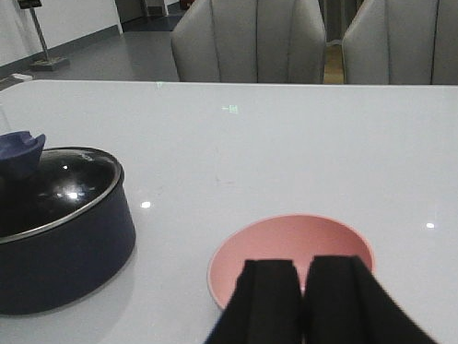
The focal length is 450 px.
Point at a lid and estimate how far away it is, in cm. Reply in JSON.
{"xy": [72, 178], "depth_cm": 46.2}
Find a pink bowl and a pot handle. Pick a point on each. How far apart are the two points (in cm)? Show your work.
Pink bowl: pixel (298, 238), depth: about 43.0 cm
Pot handle: pixel (21, 148), depth: about 42.7 cm
Gap in the image plane: about 27.1 cm
Depth gap = 43.0 - 42.7 = 0.3 cm
Distance = sqrt(gap in the image plane^2 + depth gap^2) = sqrt(27.1^2 + 0.3^2) = 27.1 cm
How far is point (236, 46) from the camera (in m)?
1.395
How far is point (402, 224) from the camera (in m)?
0.501
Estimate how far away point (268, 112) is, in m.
0.814
